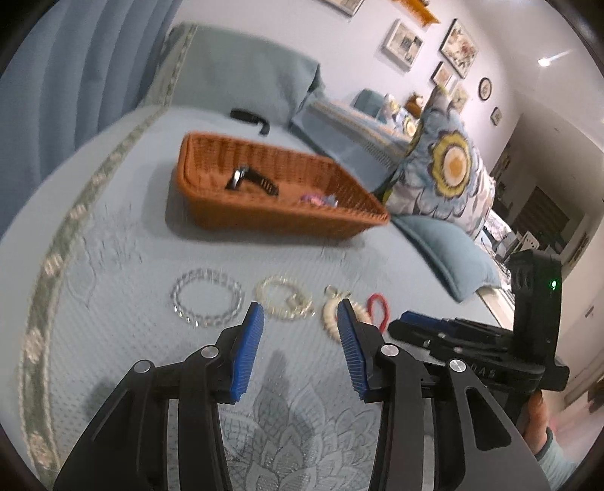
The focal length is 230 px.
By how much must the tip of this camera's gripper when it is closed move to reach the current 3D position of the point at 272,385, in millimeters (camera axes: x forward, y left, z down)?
(17, 21, 65)

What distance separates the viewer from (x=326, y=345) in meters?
0.194

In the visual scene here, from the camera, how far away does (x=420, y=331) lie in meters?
0.168

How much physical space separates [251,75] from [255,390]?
1.187m

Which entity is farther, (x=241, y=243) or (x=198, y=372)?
(x=241, y=243)

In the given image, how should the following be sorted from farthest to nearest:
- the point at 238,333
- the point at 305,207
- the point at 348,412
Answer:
the point at 305,207, the point at 348,412, the point at 238,333

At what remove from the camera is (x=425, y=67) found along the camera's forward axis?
3.900 ft

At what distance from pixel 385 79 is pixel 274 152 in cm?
147.9

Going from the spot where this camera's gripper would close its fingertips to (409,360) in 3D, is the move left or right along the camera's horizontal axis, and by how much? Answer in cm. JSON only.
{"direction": "right", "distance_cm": 3.8}

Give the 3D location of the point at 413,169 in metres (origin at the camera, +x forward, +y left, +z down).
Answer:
(0.495, -0.273, -0.195)

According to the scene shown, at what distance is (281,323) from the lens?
19.4 cm

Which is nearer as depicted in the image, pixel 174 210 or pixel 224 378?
pixel 224 378

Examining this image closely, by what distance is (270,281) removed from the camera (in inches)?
8.89

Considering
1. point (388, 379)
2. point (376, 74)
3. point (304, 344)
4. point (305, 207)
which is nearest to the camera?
point (388, 379)

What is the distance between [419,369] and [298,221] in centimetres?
22.1

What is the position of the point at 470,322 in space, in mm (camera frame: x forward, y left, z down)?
(192, -181, 78)

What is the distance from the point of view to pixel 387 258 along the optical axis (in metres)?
0.367

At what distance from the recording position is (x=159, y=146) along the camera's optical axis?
1.203 ft

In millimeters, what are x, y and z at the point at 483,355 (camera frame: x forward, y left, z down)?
(111, -125, 73)

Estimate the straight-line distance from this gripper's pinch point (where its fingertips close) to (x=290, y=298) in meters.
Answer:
0.091

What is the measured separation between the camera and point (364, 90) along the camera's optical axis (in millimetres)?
1233

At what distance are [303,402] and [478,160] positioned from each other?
29.74 inches

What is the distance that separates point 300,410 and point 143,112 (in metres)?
0.933

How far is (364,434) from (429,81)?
83.70 inches

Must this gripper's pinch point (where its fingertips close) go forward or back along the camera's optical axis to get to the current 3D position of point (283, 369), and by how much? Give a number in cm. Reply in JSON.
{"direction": "forward", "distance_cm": 3.1}

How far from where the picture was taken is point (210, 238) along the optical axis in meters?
0.236

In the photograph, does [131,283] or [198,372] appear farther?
[131,283]
